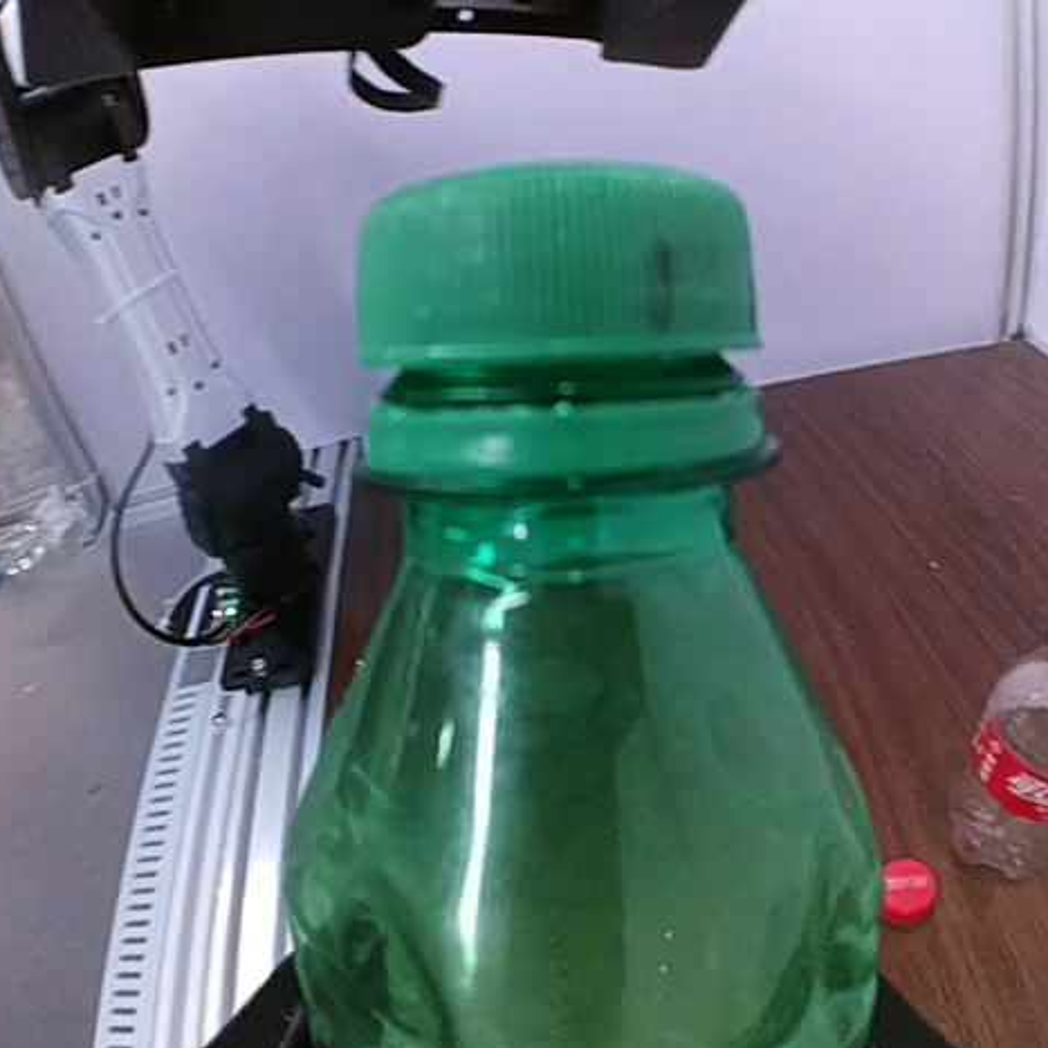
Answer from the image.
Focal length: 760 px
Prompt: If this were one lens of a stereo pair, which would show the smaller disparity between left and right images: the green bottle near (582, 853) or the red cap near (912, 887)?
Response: the red cap

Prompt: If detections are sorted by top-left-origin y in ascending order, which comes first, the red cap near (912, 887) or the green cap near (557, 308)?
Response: the green cap

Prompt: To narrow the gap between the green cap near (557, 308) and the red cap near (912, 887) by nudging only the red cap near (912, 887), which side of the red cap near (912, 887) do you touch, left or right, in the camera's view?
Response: right

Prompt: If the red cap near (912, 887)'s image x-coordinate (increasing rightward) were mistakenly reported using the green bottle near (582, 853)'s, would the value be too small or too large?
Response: too small

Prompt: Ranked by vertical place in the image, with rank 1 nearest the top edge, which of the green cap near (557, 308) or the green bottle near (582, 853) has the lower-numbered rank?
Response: the green cap

